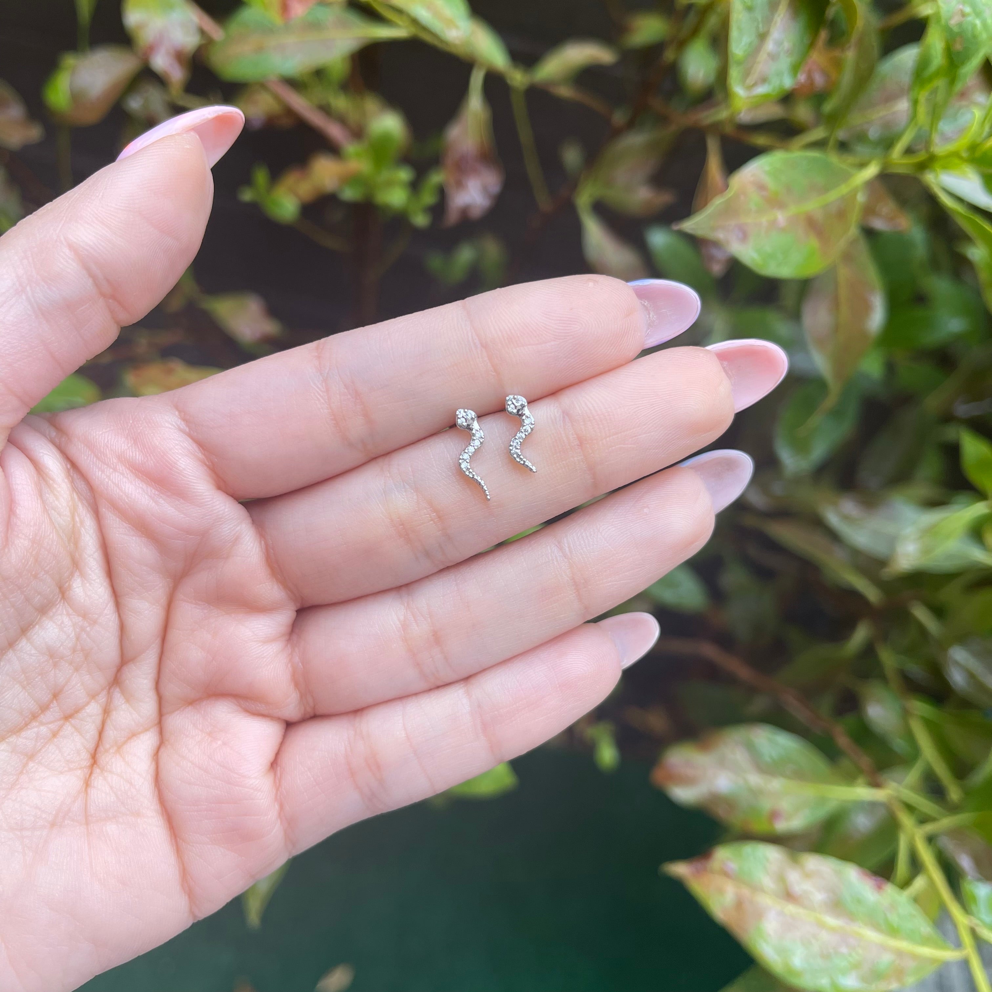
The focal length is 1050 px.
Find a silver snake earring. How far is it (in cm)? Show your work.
Position in the image: (473, 444)
Endpoints: (465, 410), (486, 498)
Apparent size = √((486 - 465)² + (498 - 410)²) = 90 px
True size ≈ 1.4 cm
Depth = focal length × true size / apparent size = 1050 × 1.4 / 90 = 16.3 cm
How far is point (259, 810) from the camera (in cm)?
15.8
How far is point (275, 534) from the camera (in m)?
0.160
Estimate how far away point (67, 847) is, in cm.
15.1
